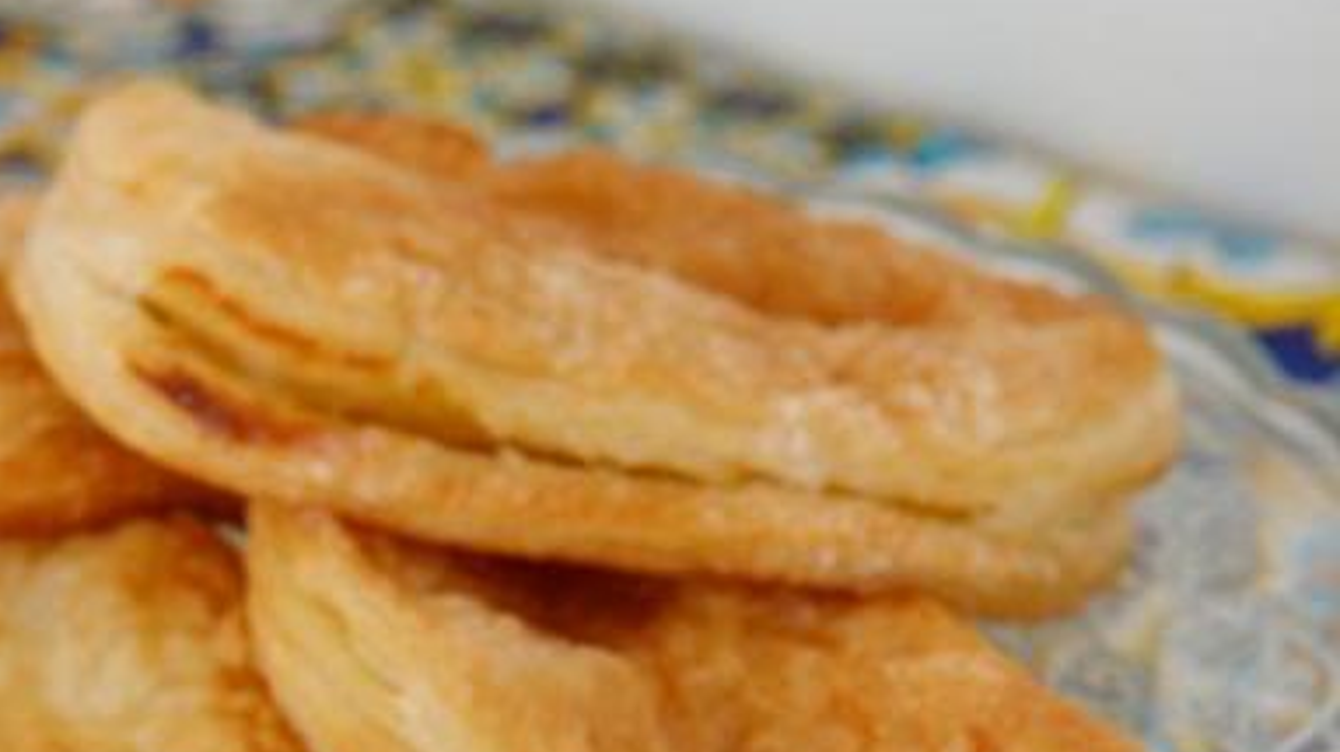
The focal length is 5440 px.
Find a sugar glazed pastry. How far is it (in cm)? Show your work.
Pixel: (582, 355)
Edges: (26, 250), (1149, 470)
Apparent size = √((1149 - 26)² + (470 - 250)²) = 1144 px
True size ≈ 13.5 cm
Depth = focal length · true size / apparent size = 5440 · 13.5 / 1144 = 64.2 cm
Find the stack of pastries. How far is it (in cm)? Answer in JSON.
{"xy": [365, 645], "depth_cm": 62.3}
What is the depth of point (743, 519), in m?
0.64
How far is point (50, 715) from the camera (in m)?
0.64
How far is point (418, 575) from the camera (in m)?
0.63
